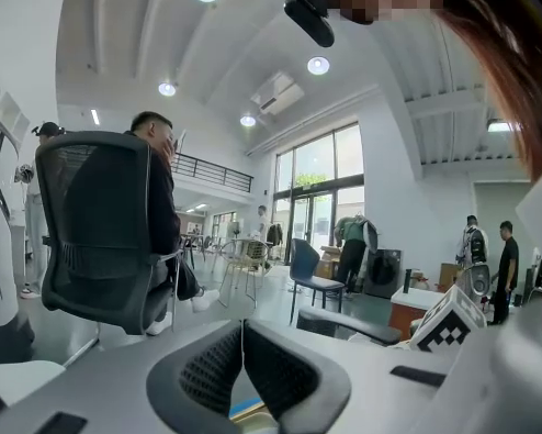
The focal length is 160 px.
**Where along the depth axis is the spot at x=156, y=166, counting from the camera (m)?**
Approximately 0.425 m.

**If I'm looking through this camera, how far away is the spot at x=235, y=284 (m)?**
Close to 2.572 m.

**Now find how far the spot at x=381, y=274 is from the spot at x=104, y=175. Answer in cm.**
About 391.8 cm apart.

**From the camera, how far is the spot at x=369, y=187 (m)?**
I'd estimate 4.047 m.

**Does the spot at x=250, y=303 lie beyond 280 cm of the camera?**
no

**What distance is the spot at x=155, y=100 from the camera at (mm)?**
4526 mm or so.

